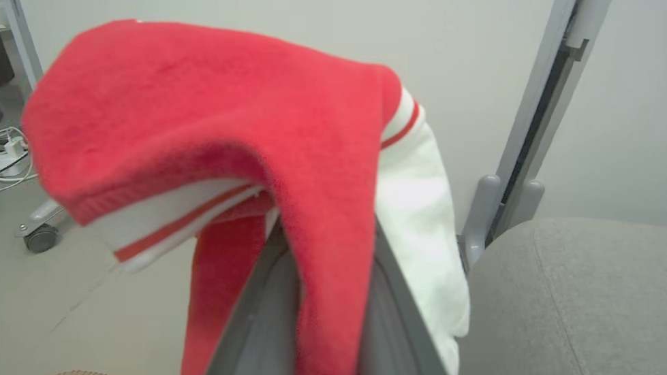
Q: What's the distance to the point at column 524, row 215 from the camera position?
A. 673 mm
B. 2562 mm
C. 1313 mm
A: A. 673 mm
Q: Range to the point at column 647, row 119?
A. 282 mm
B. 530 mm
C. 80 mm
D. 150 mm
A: B. 530 mm
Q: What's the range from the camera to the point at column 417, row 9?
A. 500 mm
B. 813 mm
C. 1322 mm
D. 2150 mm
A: A. 500 mm
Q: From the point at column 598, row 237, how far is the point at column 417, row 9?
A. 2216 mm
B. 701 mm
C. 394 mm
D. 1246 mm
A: C. 394 mm
